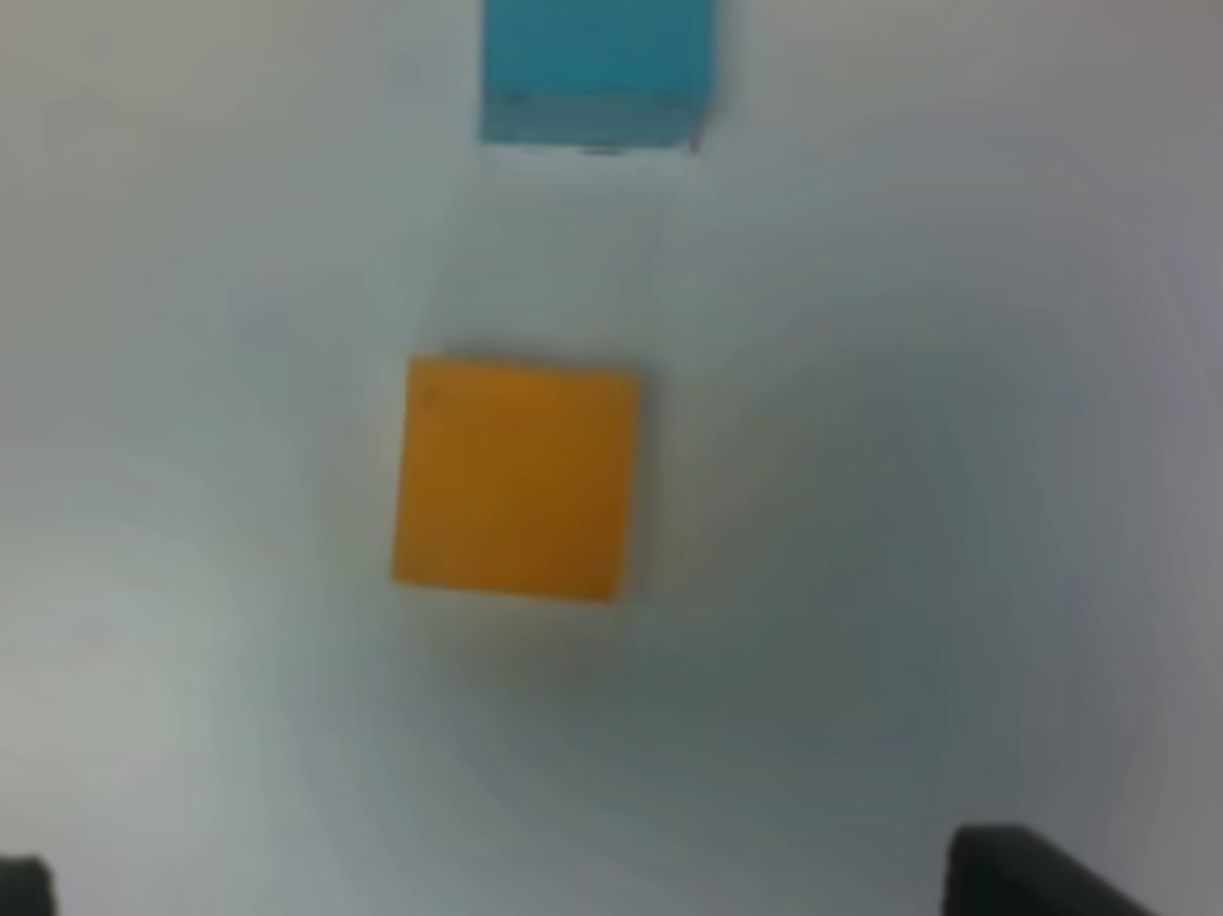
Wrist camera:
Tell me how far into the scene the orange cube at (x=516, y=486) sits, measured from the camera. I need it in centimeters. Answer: 25.9 centimeters.
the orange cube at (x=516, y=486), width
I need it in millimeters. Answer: 40 millimeters.
